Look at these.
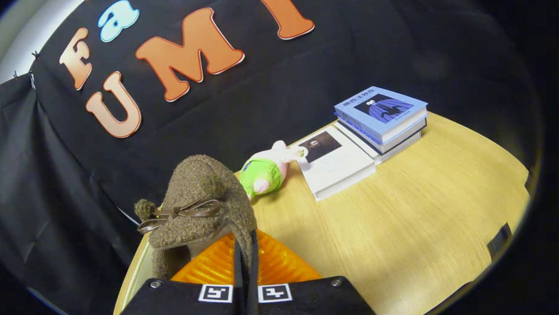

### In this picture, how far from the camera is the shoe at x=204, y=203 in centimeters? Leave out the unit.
13.8

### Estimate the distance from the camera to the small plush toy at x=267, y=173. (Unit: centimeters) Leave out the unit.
48.3

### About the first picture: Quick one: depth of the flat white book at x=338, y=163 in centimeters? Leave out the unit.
48.1

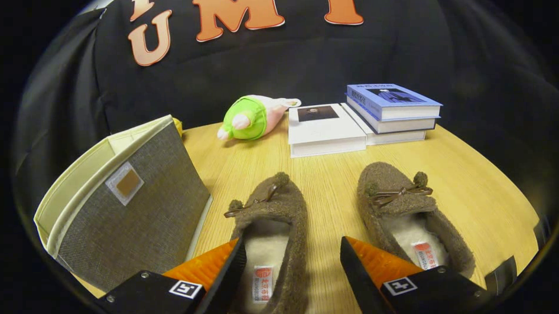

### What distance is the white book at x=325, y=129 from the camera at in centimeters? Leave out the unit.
41.7

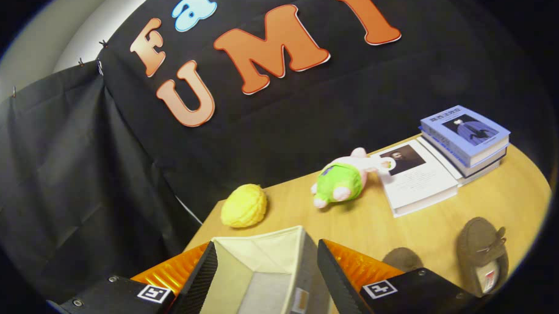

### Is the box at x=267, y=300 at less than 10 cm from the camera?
No

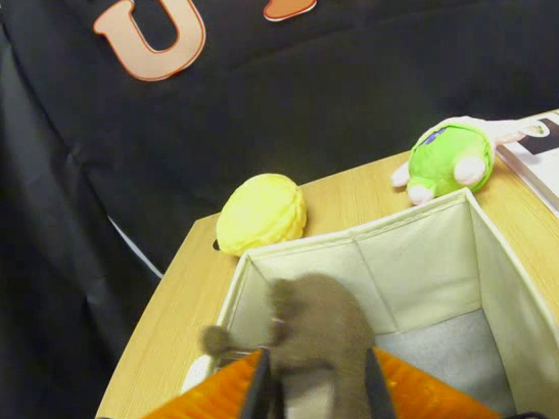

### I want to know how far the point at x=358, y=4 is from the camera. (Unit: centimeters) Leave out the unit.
55.3

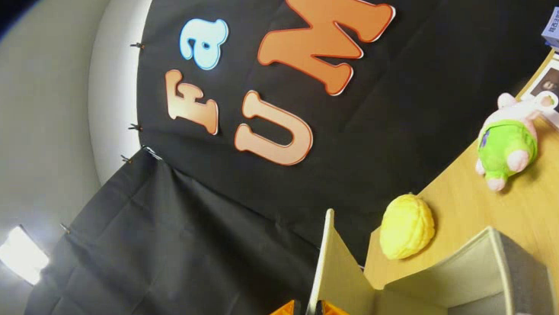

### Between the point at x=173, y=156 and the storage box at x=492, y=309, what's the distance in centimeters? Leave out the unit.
139.2

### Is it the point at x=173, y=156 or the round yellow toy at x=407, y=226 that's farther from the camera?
point at x=173, y=156

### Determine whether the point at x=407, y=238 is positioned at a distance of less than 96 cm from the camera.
Yes

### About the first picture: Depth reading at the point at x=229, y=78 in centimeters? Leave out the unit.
66.3

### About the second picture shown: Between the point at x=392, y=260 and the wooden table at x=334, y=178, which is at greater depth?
wooden table at x=334, y=178

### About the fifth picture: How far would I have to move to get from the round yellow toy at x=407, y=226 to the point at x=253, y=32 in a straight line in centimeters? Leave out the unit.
76.2

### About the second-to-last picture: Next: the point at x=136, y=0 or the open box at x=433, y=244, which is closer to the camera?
open box at x=433, y=244

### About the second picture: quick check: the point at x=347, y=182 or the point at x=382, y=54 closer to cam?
point at x=347, y=182

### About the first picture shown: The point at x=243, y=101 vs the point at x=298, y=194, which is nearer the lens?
point at x=298, y=194

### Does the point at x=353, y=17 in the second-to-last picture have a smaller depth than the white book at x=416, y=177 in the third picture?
No

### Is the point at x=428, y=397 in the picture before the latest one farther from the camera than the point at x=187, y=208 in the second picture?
No

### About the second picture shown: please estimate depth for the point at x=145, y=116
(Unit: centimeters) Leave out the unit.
78.1

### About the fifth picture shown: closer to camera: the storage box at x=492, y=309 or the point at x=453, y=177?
storage box at x=492, y=309

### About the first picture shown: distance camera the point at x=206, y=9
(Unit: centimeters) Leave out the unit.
50.9

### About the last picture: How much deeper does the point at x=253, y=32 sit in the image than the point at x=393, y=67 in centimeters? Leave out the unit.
10.4

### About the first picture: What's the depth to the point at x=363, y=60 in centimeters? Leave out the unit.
69.6

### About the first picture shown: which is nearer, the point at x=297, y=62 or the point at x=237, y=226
point at x=237, y=226

